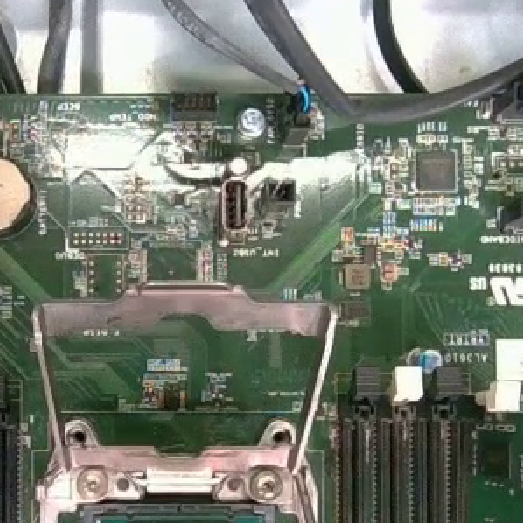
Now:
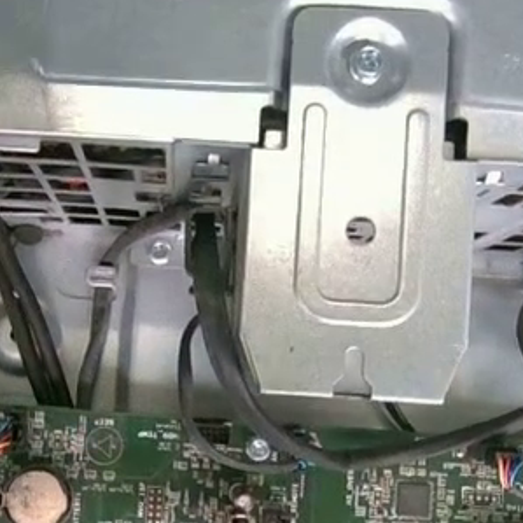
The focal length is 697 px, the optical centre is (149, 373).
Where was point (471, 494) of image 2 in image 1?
[502, 160]
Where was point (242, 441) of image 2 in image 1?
[232, 117]
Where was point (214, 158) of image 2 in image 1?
out of view
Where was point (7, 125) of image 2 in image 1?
out of view
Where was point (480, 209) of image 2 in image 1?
out of view
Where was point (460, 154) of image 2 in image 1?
out of view
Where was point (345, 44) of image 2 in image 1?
out of view
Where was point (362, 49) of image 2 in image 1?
out of view
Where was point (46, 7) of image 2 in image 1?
out of view
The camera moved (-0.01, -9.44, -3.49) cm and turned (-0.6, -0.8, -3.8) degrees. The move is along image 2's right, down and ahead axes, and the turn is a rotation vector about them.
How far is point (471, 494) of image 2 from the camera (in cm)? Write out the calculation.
Match in image 1: (502, 160)
Lens distortion: small
Corrected for the turn = (502, 160) rotated by (0.6, 0.8, 3.8) degrees = (529, 175)
Parallax in y = 175 − 494 = -319 px
Pixels from centre = 175 − 373 = -198 px
Depth = (focal length × move down − pixels from centre × move ahead) / parallax = (697 × (-9.44) − (-198) × (-3.49)) / (-319) = (-6579.68 − 691.02) / (-319) = -7270.7 / (-319) = 22.8 cm
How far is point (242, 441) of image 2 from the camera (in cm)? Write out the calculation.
Match in image 1: (232, 117)
Lens distortion: small
Corrected for the turn = (232, 117) rotated by (0.6, 0.8, 3.8) degrees = (259, 115)
Parallax in y = 115 − 441 = -326 px
Pixels from centre = 115 − 373 = -258 px
Depth = (focal length × move down − pixels from centre × move ahead) / parallax = (697 × (-9.44) − (-258) × (-3.49)) / (-326) = (-6579.68 − 900.42) / (-326) = -7480.1 / (-326) = 22.9 cm
